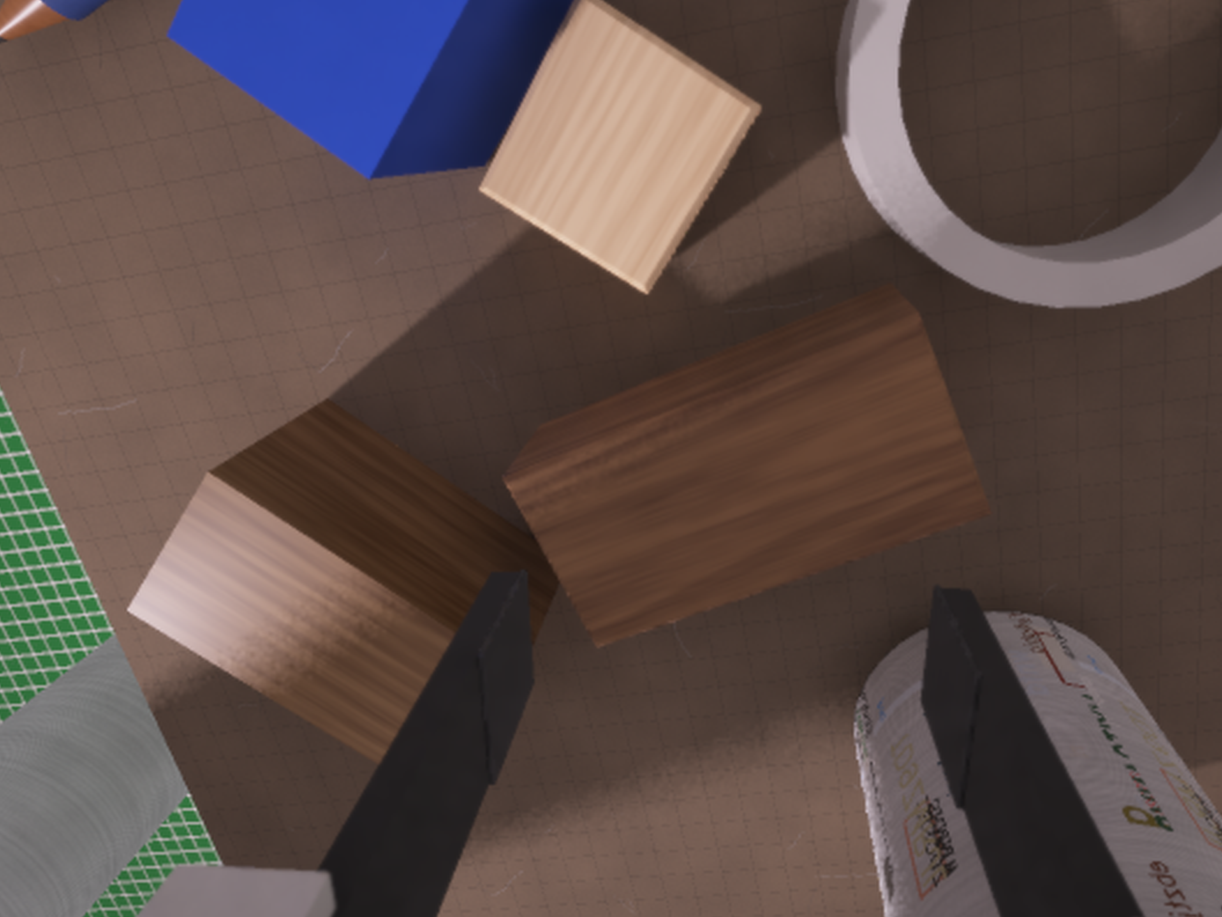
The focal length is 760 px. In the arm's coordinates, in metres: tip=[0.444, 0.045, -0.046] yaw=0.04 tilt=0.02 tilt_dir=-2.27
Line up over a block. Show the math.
Block: at (751, 468)
Where the gripper would land: (730, 539)
Offset right in the image ≈ 0.004 m
Offset up in the image ≈ 0.017 m
Image right, in the arm's axes = (cos(yaw), sin(yaw)) = (cos(0.04), sin(0.04)) = (0.999, 0.040)
Image up, in the arm's axes = (-sin(yaw), cos(yaw)) = (-0.040, 0.999)
Move = offset right × image right + offset up × image up = 0.004 × (0.999, 0.040) + 0.017 × (-0.040, 0.999) = (0.003, 0.017) m
New position = tip + move = (0.444, 0.045) + (0.003, 0.017) = (0.447, 0.062) m
Length of the move = √(0.003² + 0.017²) = 0.017 m
Lined up already (within 0.02 m)? 0.017 < 0.02, so yes
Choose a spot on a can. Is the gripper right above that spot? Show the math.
Can: at (1105, 765)
Where the gripper would land: (730, 539)
Offset right in the image ≈ 0.075 m
Offset up in the image ≈ -0.034 m
Image right, in the arm's axes = (cos(yaw), sin(yaw)) = (cos(0.04), sin(0.04)) = (0.999, 0.040)
Image up, in the arm's axes = (-sin(yaw), cos(yaw)) = (-0.040, 0.999)
Move = offset right × image right + offset up × image up = 0.075 × (0.999, 0.040) + (-0.034) × (-0.040, 0.999) = (0.076, -0.031) m
New position = tip + move = (0.444, 0.045) + (0.076, -0.031) = (0.520, 0.014) m
Length of the move = √(0.076² + (-0.031)²) = 0.082 m
Lined up (within 0.02 m)? 0.082 ≥ 0.02, so no
